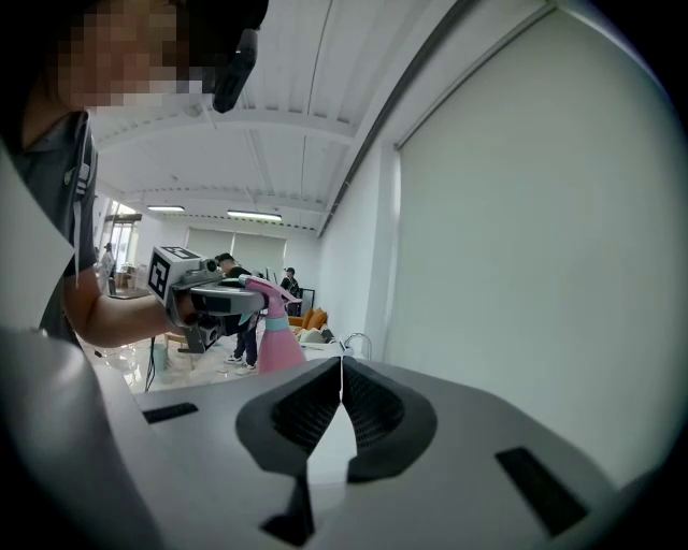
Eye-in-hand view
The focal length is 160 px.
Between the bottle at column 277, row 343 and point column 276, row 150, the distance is 2.28 metres.
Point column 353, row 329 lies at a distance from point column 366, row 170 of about 1.46 metres.
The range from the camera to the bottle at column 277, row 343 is 0.21 metres.
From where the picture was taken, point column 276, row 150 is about 1.61 metres away.
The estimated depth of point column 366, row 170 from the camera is 1.39 metres.
